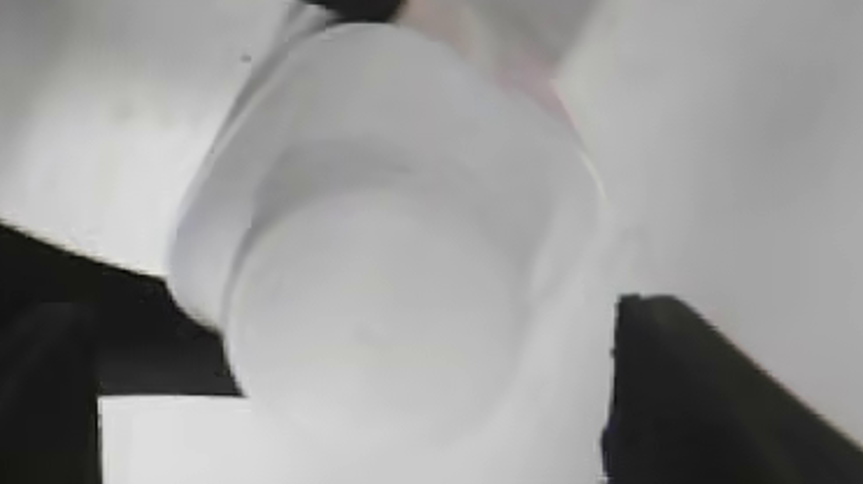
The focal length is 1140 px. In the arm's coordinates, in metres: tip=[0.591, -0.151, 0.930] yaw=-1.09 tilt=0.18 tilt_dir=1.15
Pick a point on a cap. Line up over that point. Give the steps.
Cap: pixel (377, 282)
Spot straight below the gripper: (374, 298)
Gap right in the picture: about 0.001 m
Gap up in the picture: about 0.002 m
Picture right, in the arm's axes = (cos(yaw), sin(yaw)) = (cos(-1.09), sin(-1.09)) = (0.462, -0.887)
Picture up, in the arm's axes = (-sin(yaw), cos(yaw)) = (0.887, 0.462)
Move = gap right * picture right + gap up * picture up = 0.001 * (0.462, -0.887) + 0.002 * (0.887, 0.462) = (0.002, 0.000) m
Target = tip + move = (0.591, -0.151) + (0.002, 0.000) = (0.593, -0.151) m
Distance to move = sqrt(0.002^2 + 0.000^2) = 0.002 m
Lined up already (within 0.02 m)? 0.002 < 0.02, so yes
